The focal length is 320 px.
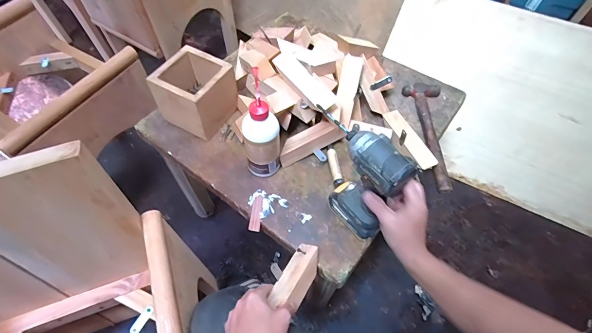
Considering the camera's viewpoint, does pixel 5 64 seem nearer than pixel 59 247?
No

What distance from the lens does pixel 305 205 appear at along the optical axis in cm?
68.6

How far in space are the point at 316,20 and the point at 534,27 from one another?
84.7cm

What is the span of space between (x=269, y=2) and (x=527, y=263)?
158.3 centimetres

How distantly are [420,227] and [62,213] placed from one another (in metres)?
0.554

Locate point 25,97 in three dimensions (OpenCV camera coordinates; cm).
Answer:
(-138.2, -35.0, 163.4)

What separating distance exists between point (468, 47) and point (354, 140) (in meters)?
1.045

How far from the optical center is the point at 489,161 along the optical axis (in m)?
1.310

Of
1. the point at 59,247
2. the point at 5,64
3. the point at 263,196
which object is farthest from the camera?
the point at 5,64

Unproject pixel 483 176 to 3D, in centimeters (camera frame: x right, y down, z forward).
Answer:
(76.8, 4.0, 132.4)

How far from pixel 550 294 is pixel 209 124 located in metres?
1.261

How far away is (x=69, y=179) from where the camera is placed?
46.0 centimetres

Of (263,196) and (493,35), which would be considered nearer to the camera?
(263,196)

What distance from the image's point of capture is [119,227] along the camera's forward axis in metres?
0.573

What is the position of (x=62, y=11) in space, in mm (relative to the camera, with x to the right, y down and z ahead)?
(-1394, -928, 1912)

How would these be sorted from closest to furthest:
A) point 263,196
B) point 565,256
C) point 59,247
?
point 59,247
point 263,196
point 565,256

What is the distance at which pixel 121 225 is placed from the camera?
572mm

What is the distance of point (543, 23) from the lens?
1.127 metres

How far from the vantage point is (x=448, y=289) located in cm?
44.9

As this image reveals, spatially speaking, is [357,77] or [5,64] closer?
[357,77]

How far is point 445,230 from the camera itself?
1.237 metres

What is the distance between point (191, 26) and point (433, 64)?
4.549 ft

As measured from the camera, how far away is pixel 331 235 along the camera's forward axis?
652 mm
